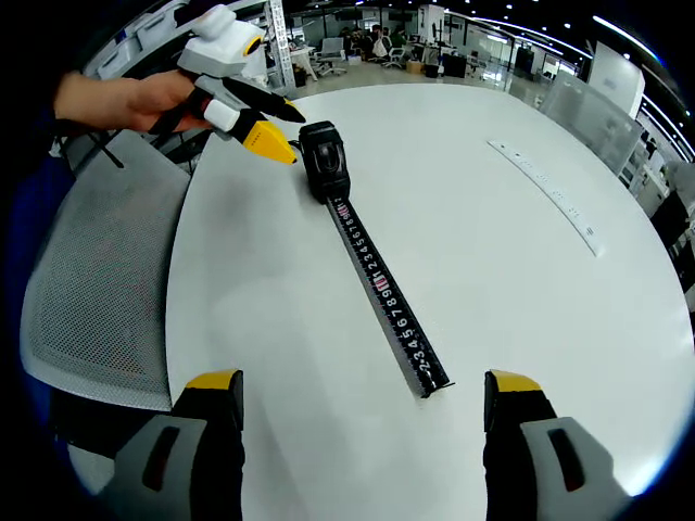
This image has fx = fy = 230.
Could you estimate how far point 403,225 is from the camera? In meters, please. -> 0.246
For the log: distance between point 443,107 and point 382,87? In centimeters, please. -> 22.4
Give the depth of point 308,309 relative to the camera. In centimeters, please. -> 20.2
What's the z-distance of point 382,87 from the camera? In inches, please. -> 21.2
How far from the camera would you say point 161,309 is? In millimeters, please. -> 224
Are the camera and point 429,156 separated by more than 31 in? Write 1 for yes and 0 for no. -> 0
